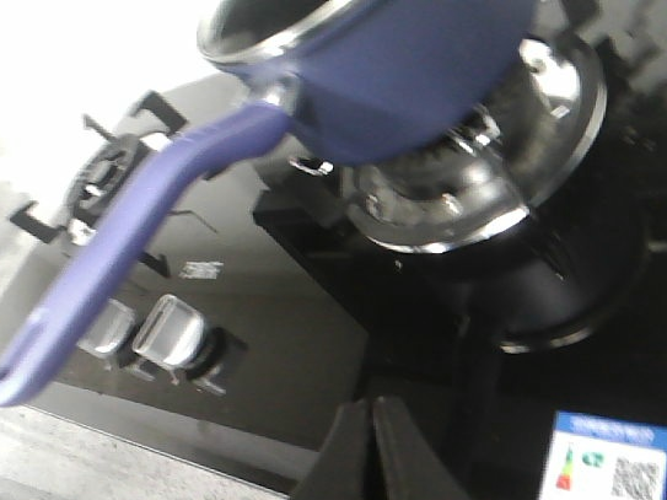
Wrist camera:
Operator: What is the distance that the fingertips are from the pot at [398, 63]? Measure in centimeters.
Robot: About 18.2 centimeters.
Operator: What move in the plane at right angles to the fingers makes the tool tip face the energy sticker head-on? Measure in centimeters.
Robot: You'd go 8.7 centimeters to the right and 8.6 centimeters down.
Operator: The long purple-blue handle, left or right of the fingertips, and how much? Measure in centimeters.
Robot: Probably 9.4 centimeters to the left.
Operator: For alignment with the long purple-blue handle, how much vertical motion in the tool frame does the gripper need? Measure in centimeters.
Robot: 0.2 centimeters up in the tool frame.
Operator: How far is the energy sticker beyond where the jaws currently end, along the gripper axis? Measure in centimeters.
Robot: The energy sticker is 9.3 centimeters ahead.
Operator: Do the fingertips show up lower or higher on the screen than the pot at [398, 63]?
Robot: The fingertips are lower in the photo.
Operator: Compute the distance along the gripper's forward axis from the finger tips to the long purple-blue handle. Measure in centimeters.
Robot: 11.1 centimeters in the pointing direction.
